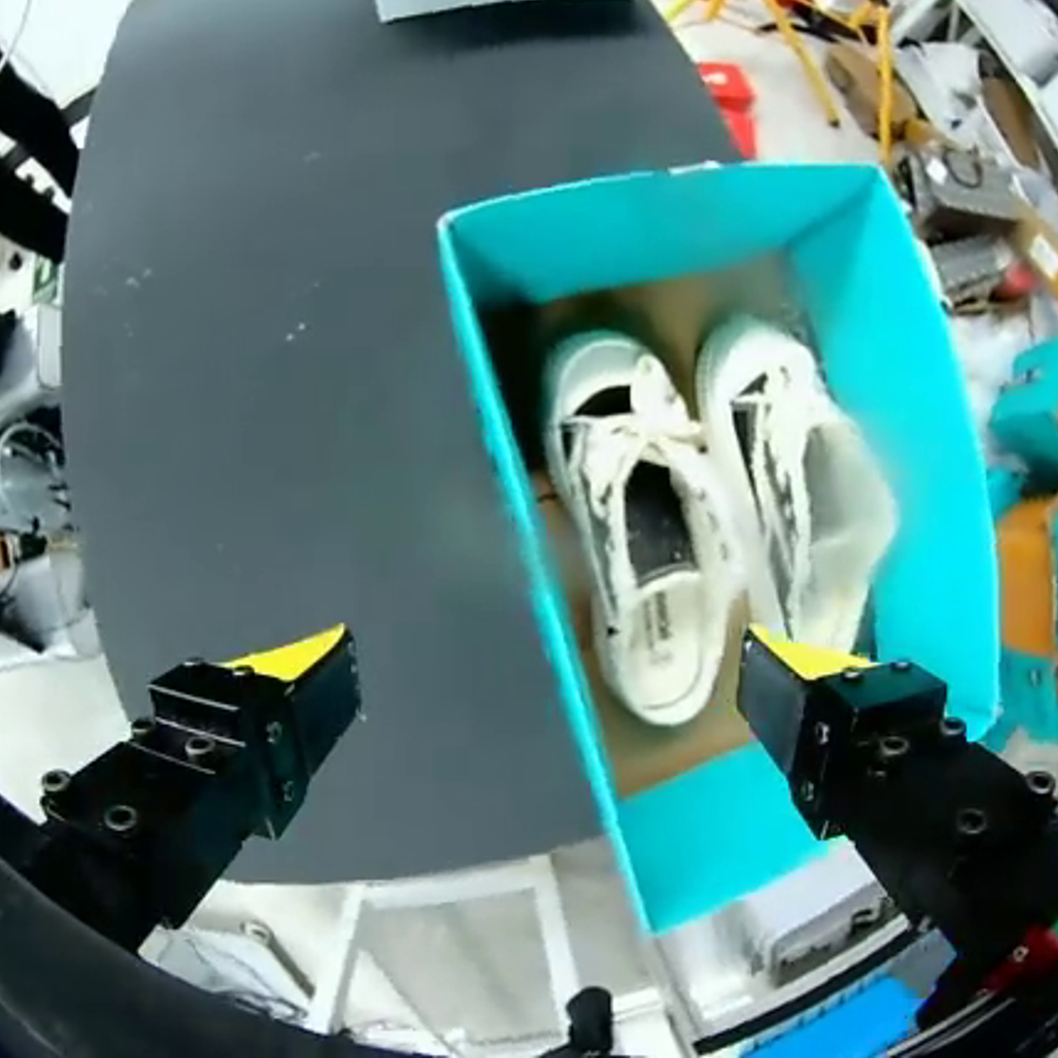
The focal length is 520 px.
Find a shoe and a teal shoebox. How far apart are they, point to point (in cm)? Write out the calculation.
Shoe: pixel (668, 537), depth ≈ 29.8 cm
Teal shoebox: pixel (703, 836), depth ≈ 27.6 cm
Gap in the image plane ≈ 21.4 cm
Depth gap = 29.8 - 27.6 = 2.2 cm
Distance = √(gap in the image plane² + depth gap²) = √(21.4² + 2.2²) = 21.5 cm
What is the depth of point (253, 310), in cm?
34.9
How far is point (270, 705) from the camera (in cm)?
7.3
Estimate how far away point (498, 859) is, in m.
0.338
